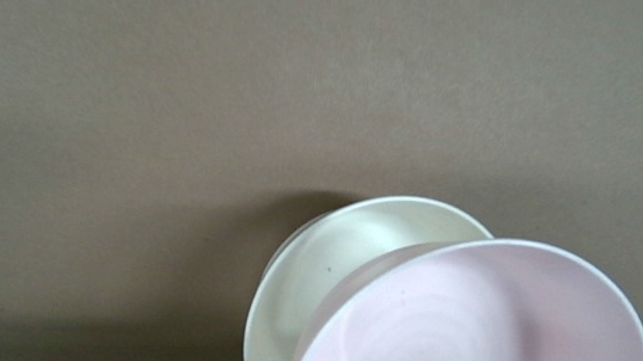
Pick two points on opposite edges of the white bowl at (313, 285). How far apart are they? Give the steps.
True size ≈ 10.3 cm
Edges: (243, 355), (435, 200)
Size in the image = sqrt((435 - 243)^2 + (355 - 200)^2) = 247 px
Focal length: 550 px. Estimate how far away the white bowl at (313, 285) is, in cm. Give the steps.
Distance = focal length * true size / size in the image = 550 * 10.3 / 247 = 22.9 cm
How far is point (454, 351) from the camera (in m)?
0.21
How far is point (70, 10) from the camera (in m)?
0.20
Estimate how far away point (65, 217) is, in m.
0.21
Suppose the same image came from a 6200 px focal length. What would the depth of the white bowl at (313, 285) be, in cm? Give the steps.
Distance = focal length * true size / size in the image = 6200 * 10.3 / 247 = 258.5 cm
